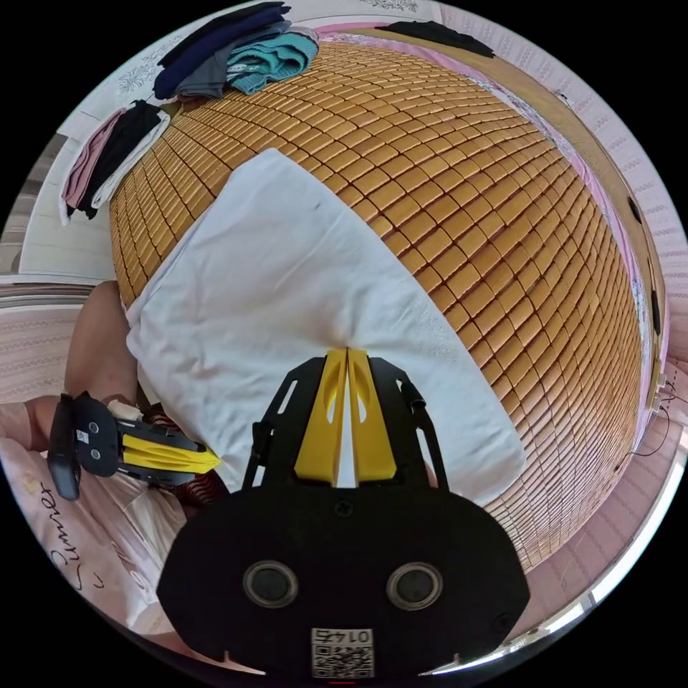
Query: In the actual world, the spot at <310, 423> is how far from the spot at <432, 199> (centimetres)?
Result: It's about 23.5 centimeters.
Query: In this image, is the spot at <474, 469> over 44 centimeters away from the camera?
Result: No.
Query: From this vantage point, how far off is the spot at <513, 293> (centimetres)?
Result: It's about 16.8 centimeters away.
